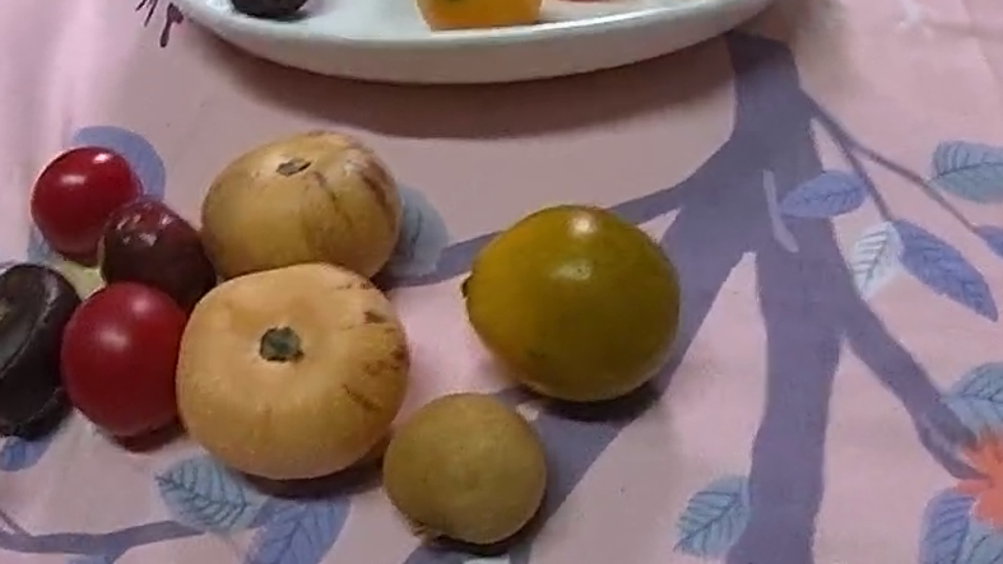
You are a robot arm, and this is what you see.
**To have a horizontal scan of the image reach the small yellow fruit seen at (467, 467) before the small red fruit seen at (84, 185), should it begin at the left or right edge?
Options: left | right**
right

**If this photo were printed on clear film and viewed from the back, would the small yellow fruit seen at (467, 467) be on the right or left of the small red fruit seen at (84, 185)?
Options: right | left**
left

